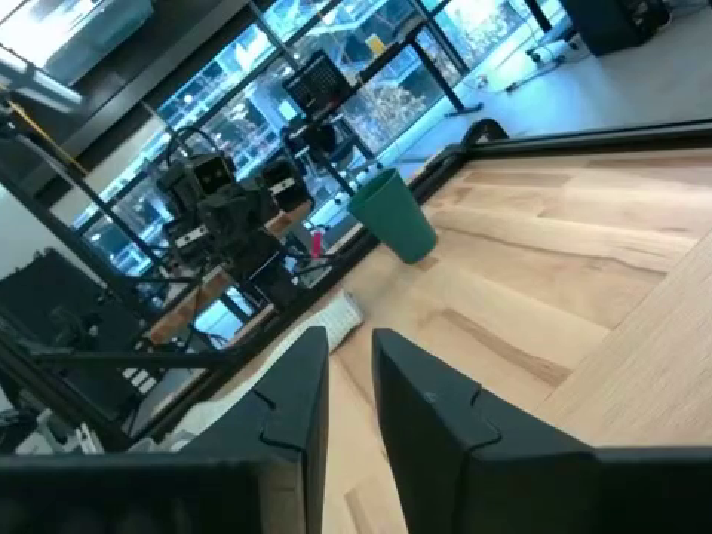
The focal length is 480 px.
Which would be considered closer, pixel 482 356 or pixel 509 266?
pixel 482 356

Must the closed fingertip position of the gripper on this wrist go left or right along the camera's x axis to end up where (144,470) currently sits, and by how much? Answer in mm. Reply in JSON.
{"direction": "left", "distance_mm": 16}

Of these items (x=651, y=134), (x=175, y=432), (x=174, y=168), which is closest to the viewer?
(x=651, y=134)

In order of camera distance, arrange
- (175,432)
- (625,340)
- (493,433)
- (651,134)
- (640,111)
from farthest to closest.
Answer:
(640,111) → (175,432) → (651,134) → (625,340) → (493,433)

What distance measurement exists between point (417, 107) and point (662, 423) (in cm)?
453.4

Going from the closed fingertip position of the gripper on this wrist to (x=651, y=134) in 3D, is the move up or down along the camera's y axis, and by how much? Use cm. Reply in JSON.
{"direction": "up", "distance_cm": 13.8}

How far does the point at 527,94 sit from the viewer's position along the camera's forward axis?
380.8cm

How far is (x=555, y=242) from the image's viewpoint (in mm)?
455

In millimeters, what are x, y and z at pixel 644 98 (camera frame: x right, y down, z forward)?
(1413, -829, 2481)

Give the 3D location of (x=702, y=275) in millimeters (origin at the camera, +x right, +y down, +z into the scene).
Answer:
(177, 4, 262)

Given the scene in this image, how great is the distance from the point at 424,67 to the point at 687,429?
4591mm

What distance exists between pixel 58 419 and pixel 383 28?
4.212 metres

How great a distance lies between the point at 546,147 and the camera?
0.604 m

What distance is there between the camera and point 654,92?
2.468 metres

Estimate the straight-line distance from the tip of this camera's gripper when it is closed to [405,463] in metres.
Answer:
0.029

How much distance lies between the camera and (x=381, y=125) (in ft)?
14.703

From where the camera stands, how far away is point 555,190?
53.2cm

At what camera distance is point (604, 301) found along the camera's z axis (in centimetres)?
35.8

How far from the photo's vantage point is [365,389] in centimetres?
47.5

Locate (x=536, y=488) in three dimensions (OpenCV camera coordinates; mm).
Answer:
(18, 22, 50)

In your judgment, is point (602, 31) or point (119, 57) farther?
point (119, 57)

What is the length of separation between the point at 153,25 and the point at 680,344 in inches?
185.80

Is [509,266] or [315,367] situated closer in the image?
[315,367]

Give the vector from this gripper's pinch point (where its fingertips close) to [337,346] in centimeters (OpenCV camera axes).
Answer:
(-2.5, 7.8, 48.0)

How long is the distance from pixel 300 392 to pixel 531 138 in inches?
25.29

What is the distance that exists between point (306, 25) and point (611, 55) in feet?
7.740

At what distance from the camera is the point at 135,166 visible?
4325 millimetres
